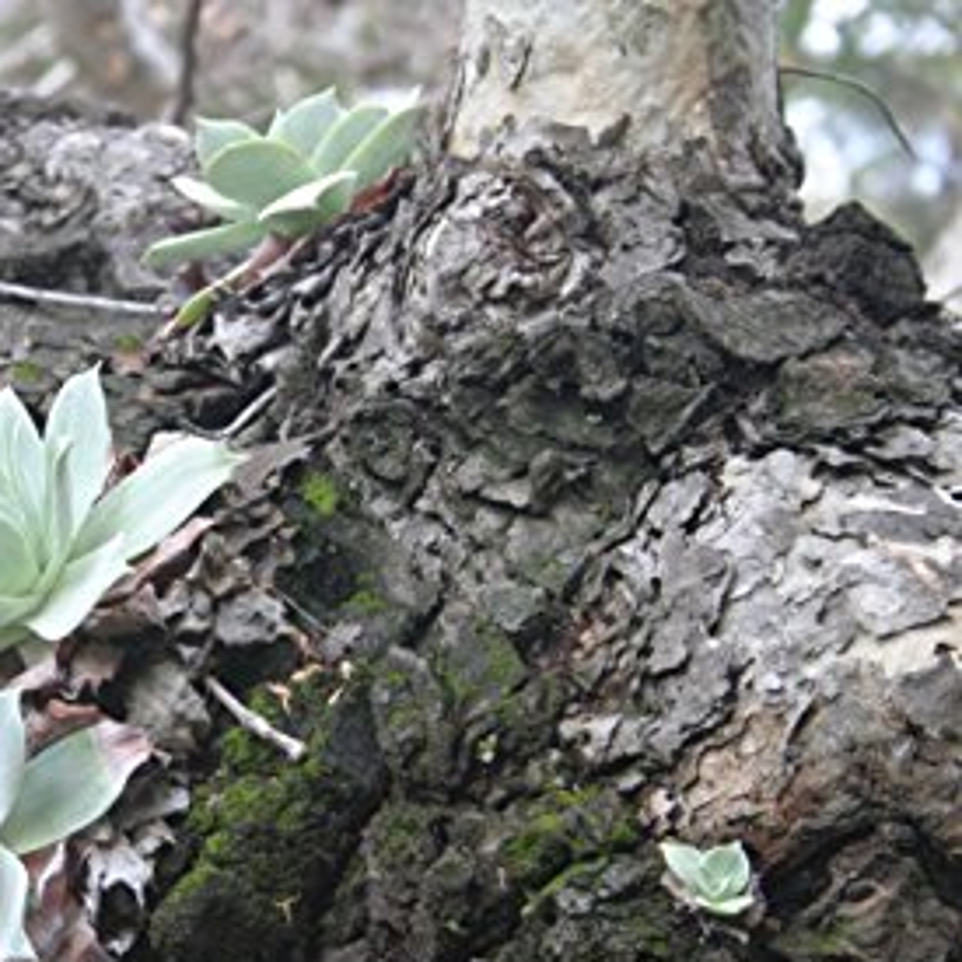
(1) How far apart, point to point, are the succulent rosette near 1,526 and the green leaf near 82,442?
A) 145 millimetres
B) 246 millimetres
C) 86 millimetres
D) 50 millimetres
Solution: D) 50 millimetres
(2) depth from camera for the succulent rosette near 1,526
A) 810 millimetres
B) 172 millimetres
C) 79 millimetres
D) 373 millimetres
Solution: A) 810 millimetres
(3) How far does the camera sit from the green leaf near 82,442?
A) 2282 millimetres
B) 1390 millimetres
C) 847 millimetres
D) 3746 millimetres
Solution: C) 847 millimetres
